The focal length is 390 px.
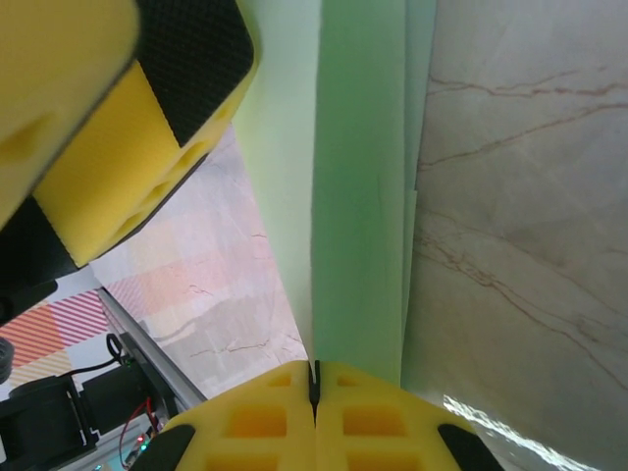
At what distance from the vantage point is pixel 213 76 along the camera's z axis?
0.067m

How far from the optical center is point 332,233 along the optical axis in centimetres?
9.1

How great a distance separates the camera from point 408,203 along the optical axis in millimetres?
81

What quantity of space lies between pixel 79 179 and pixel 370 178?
2.34 inches

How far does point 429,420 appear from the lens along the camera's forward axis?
2.48 inches

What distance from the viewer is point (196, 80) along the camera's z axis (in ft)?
0.221

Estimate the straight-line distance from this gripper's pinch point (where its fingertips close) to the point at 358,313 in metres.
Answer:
0.020

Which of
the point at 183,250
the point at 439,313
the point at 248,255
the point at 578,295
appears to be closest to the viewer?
the point at 578,295

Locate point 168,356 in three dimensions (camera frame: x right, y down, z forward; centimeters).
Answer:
(-12.4, 10.6, 33.8)

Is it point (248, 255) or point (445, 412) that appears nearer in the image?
point (445, 412)

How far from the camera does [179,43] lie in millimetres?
65

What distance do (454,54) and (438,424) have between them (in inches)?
2.41

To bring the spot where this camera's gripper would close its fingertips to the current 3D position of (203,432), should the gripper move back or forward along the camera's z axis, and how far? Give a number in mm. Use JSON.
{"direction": "back", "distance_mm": 32}

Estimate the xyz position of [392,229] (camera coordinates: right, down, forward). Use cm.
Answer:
(1.8, -0.2, 8.4)

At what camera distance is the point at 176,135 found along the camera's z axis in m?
0.071

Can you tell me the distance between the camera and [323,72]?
82 mm

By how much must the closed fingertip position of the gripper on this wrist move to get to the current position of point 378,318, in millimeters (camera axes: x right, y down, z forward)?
(15, -16, -1)

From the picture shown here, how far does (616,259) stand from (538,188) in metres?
0.015

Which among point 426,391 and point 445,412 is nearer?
point 445,412

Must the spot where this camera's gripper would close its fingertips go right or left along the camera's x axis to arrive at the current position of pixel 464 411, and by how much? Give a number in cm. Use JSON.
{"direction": "right", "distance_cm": 3.3}

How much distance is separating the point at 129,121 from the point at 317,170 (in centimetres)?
4.1

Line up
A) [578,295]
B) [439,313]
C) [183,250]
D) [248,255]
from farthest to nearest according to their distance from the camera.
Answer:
[183,250], [248,255], [439,313], [578,295]

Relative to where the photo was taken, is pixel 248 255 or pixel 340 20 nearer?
pixel 340 20

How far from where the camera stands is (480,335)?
7.7 cm

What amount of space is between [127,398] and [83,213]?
0.419 metres

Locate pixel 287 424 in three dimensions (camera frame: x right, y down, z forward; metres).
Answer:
(-0.004, 0.031, 0.063)
